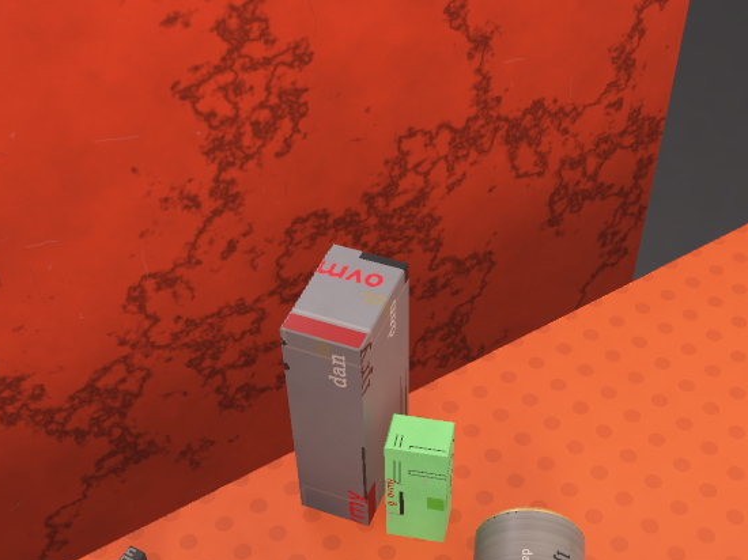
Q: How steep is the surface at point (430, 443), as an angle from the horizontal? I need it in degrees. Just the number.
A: 0
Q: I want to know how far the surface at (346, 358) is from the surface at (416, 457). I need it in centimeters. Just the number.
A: 6.7
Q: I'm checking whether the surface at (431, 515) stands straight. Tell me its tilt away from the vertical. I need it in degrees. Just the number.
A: 0
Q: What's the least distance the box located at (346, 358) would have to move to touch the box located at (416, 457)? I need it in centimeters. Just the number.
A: 0.7
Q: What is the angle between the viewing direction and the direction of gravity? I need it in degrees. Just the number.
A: 46
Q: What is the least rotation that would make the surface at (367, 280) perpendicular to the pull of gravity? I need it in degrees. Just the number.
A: 0
